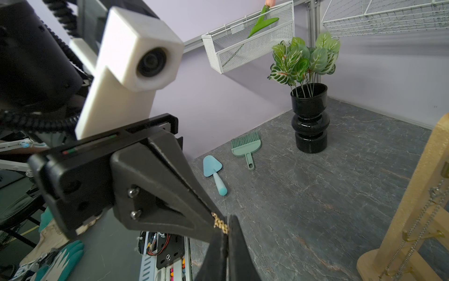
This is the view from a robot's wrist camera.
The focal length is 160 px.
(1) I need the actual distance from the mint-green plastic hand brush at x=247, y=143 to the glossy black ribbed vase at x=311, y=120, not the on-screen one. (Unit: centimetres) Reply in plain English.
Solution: The straight-line distance between the mint-green plastic hand brush at x=247, y=143 and the glossy black ribbed vase at x=311, y=120 is 24.9cm.
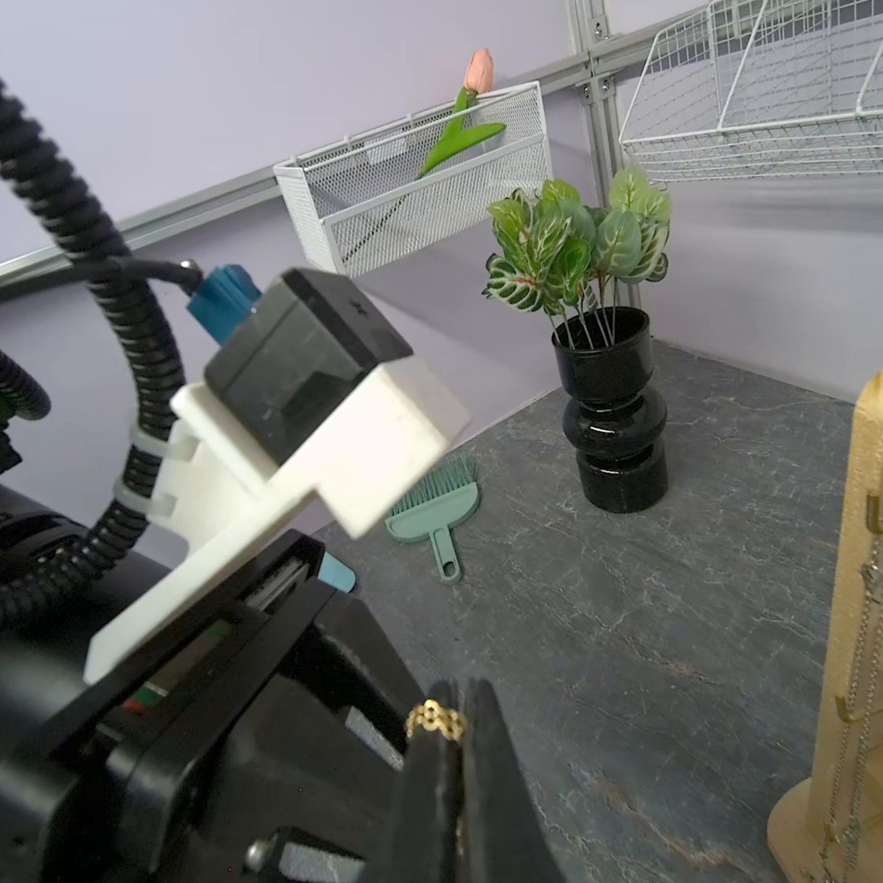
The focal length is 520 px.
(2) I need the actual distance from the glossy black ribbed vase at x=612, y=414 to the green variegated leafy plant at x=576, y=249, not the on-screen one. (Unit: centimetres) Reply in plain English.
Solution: The straight-line distance between the glossy black ribbed vase at x=612, y=414 and the green variegated leafy plant at x=576, y=249 is 15.3cm.
